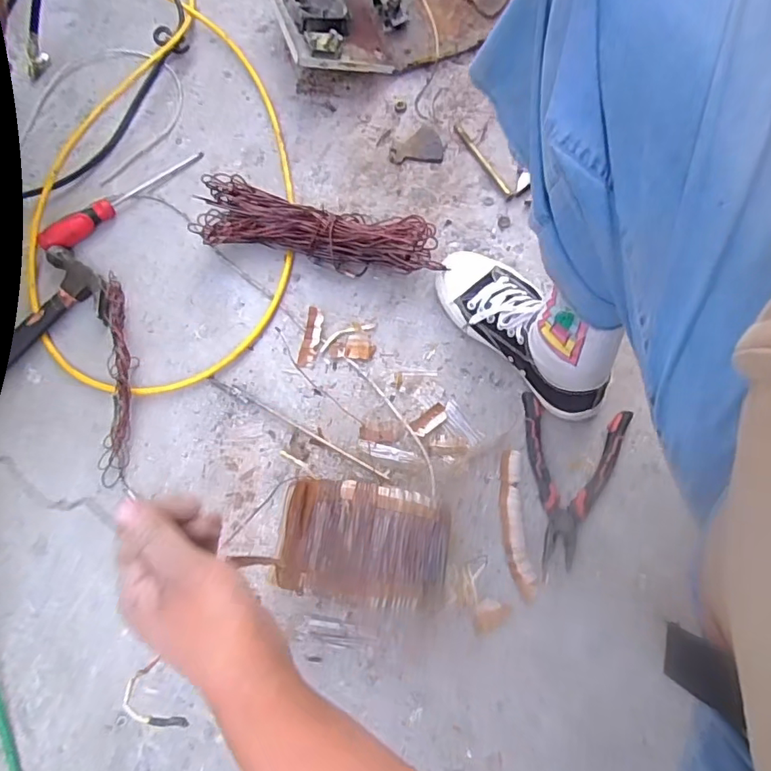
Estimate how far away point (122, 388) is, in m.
0.614
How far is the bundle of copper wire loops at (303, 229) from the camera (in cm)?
67.9
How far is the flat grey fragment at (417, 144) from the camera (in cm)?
74.5
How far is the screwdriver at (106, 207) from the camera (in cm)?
72.7
